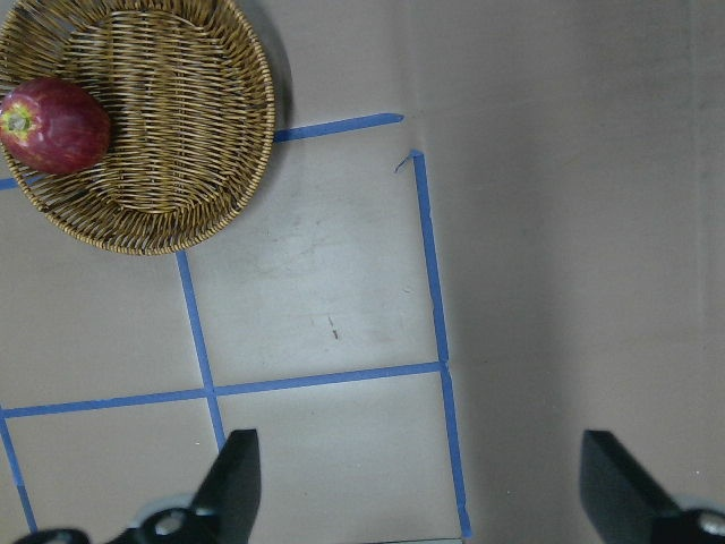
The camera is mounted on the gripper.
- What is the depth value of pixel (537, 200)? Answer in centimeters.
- The camera is 47.3 cm from pixel (537, 200).
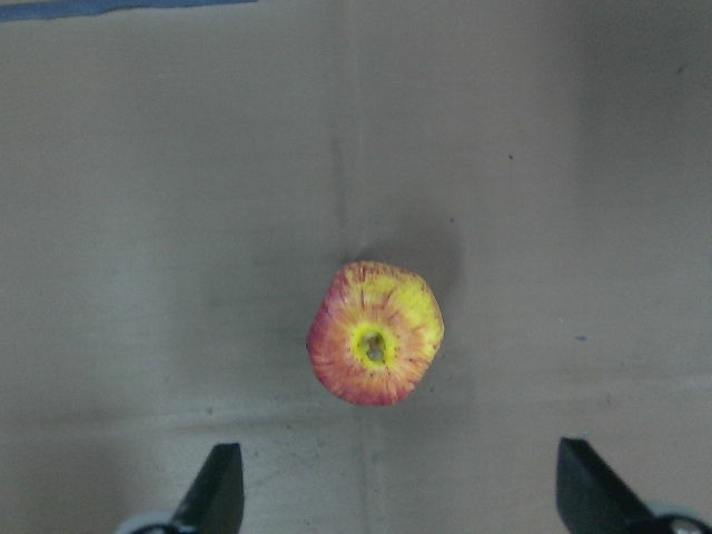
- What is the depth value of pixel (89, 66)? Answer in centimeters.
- The camera is 28.0 cm from pixel (89, 66).
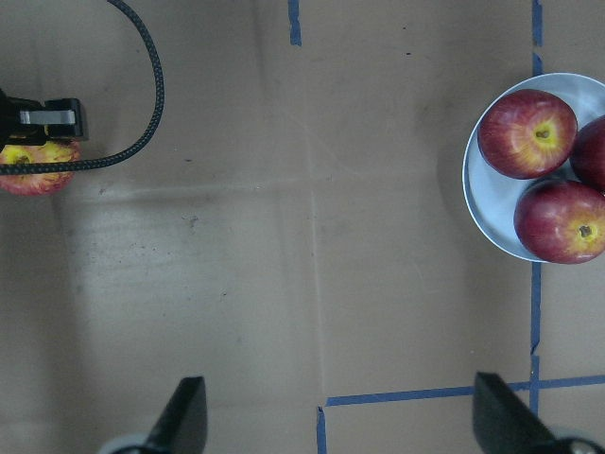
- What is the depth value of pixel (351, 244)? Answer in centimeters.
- The camera is 45.1 cm from pixel (351, 244).
